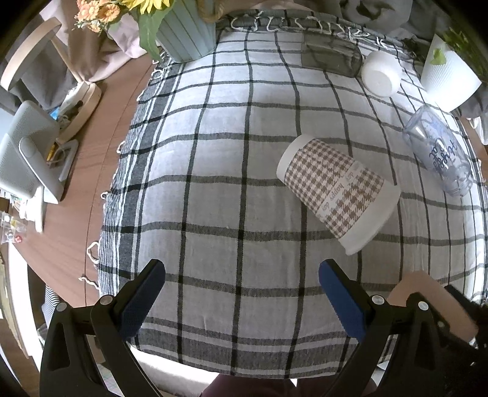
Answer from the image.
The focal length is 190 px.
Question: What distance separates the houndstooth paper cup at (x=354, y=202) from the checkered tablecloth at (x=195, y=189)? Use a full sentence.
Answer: The actual distance between the houndstooth paper cup at (x=354, y=202) and the checkered tablecloth at (x=195, y=189) is close to 15.0 centimeters.

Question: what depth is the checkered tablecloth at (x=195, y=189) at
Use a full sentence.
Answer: The depth of the checkered tablecloth at (x=195, y=189) is 19.3 centimeters.

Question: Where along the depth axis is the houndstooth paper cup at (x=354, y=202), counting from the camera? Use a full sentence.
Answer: The houndstooth paper cup at (x=354, y=202) lies at roughly 11.0 centimeters from the camera.

